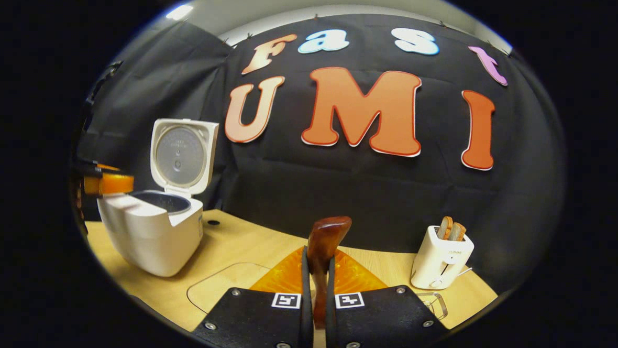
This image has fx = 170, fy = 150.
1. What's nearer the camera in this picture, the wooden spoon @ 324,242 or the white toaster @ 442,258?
the wooden spoon
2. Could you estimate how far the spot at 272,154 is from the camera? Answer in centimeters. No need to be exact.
about 59 centimeters
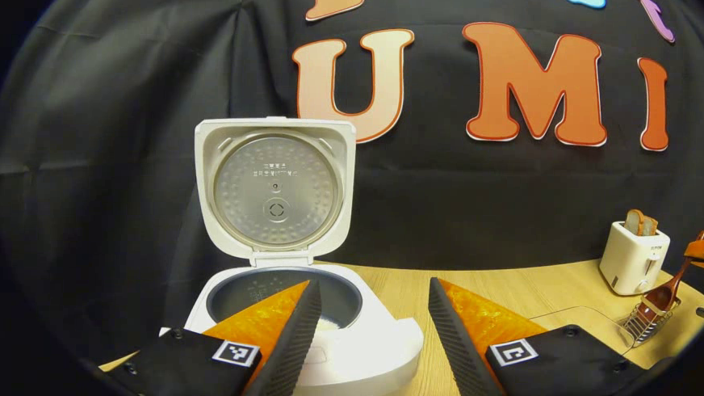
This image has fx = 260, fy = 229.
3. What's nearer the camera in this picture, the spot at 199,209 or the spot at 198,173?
the spot at 198,173
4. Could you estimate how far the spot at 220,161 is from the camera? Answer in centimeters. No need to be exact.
about 34 centimeters
